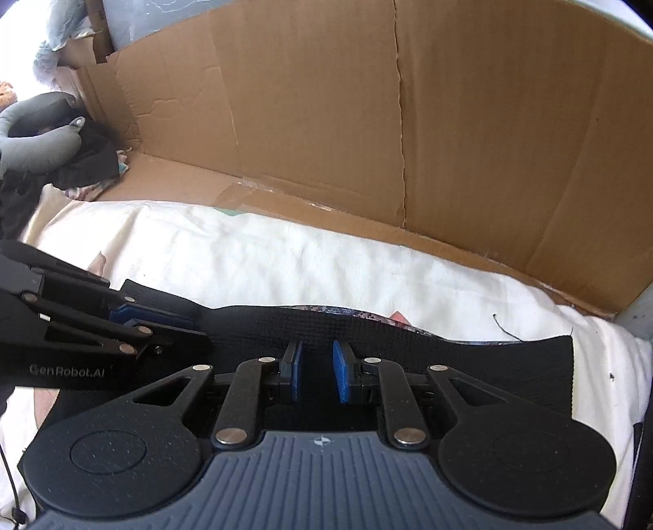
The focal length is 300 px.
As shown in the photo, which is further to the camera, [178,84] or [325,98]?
[178,84]

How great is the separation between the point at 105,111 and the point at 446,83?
643 mm

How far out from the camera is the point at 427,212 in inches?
9.39

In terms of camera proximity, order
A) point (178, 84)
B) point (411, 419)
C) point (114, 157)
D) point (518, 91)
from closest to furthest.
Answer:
point (411, 419), point (518, 91), point (178, 84), point (114, 157)

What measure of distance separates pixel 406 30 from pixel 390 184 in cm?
13.0

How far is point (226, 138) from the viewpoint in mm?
324

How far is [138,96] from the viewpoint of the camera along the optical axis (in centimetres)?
36.6

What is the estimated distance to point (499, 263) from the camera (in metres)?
0.23

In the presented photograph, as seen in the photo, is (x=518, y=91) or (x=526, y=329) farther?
(x=526, y=329)

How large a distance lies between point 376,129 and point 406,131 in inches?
1.02

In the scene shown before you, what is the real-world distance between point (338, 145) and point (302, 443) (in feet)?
0.78

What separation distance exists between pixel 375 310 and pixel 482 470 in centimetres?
16.1

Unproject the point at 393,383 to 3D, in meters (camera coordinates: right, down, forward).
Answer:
(0.020, 0.030, 0.081)

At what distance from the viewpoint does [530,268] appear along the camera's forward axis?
0.21 metres

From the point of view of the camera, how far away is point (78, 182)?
384 millimetres

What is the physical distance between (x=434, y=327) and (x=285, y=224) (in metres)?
0.15

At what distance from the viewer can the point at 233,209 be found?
31.8 centimetres

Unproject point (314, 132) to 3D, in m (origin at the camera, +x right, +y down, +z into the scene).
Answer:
(-0.008, -0.126, 0.246)

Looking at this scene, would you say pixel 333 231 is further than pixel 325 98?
Yes

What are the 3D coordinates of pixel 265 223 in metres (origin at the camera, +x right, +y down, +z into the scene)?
(-0.052, -0.048, 0.272)

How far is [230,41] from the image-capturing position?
0.22 meters

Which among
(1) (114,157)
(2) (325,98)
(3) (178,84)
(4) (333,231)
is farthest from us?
(1) (114,157)

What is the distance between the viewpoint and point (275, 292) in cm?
22.1
